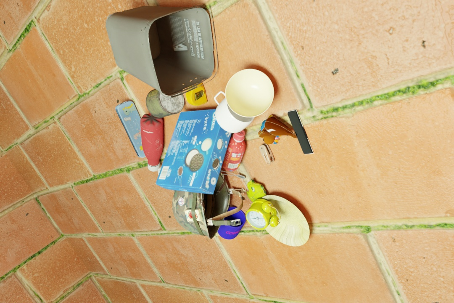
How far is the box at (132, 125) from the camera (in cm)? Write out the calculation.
Edges: (119, 104), (145, 156)
True size ≈ 20.7 cm
Size in pixels = sqrt((145 - 119)^2 + (156 - 104)^2) = 58 px
Focal length ≈ 390 px
Depth = focal length * true size / size in pixels = 390 * 20.7 / 58 = 139.2 cm
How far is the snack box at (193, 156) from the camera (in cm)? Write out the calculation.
Edges: (208, 109), (183, 191)
True size ≈ 24.3 cm
Size in pixels = sqrt((208 - 183)^2 + (191 - 109)^2) = 86 px
Depth = focal length * true size / size in pixels = 390 * 24.3 / 86 = 110.2 cm
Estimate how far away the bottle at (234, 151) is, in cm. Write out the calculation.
Edges: (242, 130), (229, 171)
True size ≈ 12.5 cm
Size in pixels = sqrt((242 - 229)^2 + (171 - 130)^2) = 43 px
Depth = focal length * true size / size in pixels = 390 * 12.5 / 43 = 113.4 cm
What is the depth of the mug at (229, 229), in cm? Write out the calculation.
Edges: (236, 207), (221, 237)
True size ≈ 11.4 cm
Size in pixels = sqrt((236 - 221)^2 + (237 - 207)^2) = 34 px
Depth = focal length * true size / size in pixels = 390 * 11.4 / 34 = 130.8 cm
